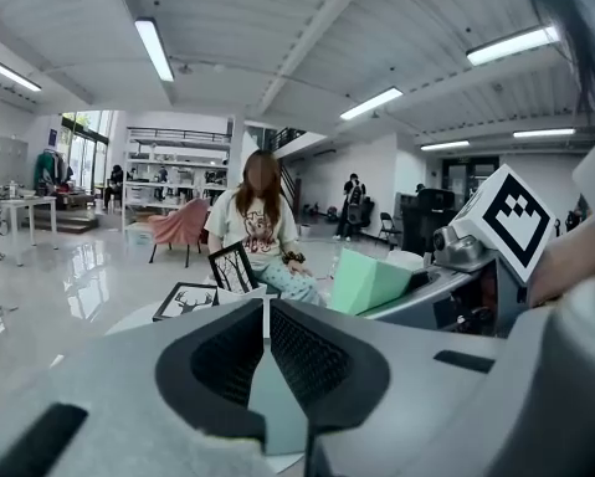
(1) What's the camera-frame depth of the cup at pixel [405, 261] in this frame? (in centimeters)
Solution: Roughly 74.8cm.
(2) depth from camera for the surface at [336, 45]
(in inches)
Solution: Roughly 62.0in.
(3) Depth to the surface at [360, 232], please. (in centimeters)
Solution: Roughly 528.8cm.
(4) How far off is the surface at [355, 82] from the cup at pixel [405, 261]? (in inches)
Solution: Roughly 119.5in.
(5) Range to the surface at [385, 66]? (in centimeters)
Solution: Roughly 186.4cm.
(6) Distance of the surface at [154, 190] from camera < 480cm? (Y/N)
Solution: Y.
